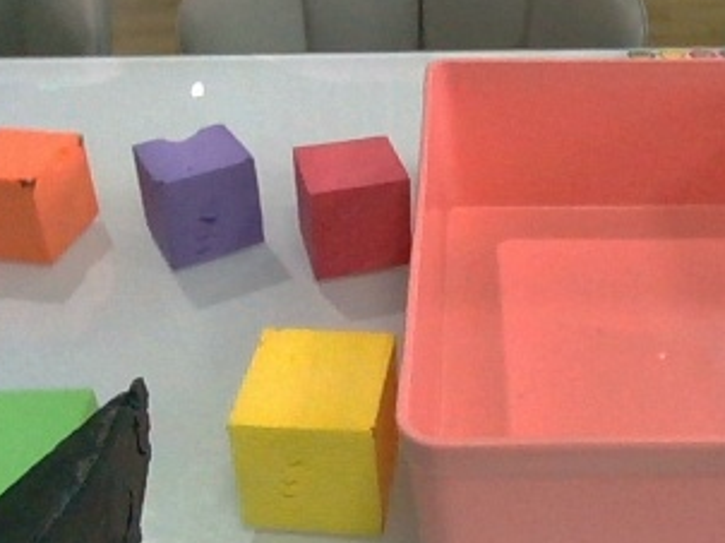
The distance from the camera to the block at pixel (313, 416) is 38.1 cm.
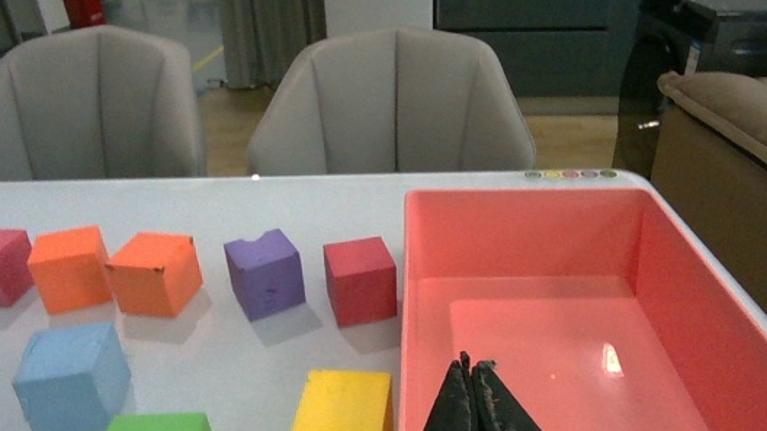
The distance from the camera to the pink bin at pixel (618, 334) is 54.2 cm.
